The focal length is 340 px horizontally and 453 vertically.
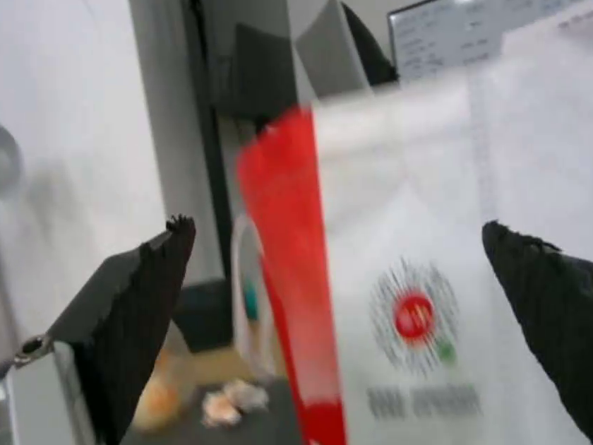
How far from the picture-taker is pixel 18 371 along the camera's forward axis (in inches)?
2.69

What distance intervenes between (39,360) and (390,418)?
0.555 feet

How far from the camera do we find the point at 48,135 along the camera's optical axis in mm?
946

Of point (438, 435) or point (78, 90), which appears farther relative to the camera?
point (78, 90)

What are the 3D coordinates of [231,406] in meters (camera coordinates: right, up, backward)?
(-0.097, -0.207, -0.515)

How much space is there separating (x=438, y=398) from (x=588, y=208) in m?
0.100

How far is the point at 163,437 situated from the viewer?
518mm

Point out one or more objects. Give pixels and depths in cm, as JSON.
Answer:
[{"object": "takeout bag", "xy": [406, 301], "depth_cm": 18.3}]

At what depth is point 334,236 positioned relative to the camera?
195 mm

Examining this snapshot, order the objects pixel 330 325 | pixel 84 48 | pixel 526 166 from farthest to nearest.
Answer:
pixel 84 48, pixel 330 325, pixel 526 166

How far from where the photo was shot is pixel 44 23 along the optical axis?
2.961 feet

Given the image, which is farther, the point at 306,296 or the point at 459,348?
the point at 306,296

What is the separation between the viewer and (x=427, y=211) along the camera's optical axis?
0.580 ft

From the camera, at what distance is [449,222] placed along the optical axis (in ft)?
0.570

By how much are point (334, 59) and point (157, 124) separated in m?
1.041

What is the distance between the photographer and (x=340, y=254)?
0.194 meters

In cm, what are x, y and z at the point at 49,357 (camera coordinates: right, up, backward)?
(-4.9, -2.0, -6.9)

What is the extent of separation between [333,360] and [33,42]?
3.548 feet
